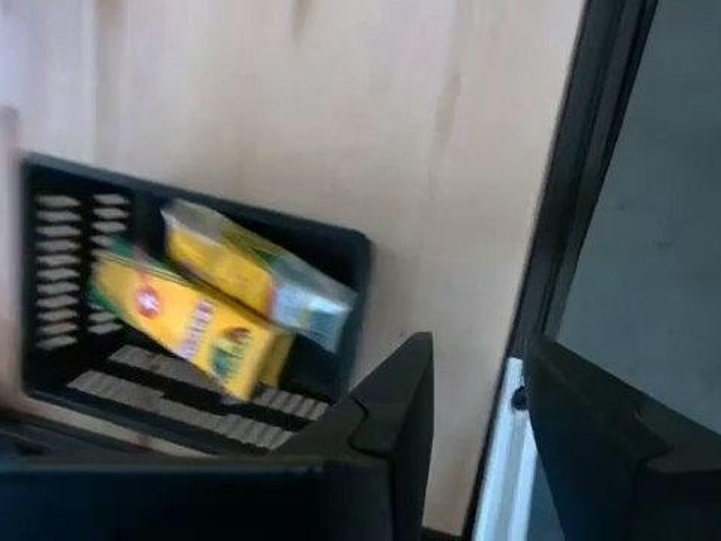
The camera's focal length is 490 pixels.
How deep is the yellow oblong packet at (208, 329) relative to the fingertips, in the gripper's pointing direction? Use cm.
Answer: ~10.2 cm
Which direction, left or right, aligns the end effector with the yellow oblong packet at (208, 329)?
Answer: left
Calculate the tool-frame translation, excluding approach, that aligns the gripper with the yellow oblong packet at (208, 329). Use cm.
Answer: 11.1 cm left and 4.4 cm down
